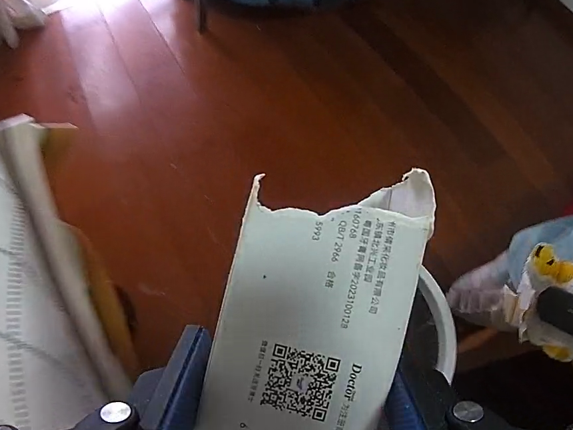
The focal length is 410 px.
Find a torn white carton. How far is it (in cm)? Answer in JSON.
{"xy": [306, 361], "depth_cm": 9.5}
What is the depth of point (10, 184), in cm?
27.6
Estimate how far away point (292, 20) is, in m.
1.015
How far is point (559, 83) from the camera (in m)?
1.077
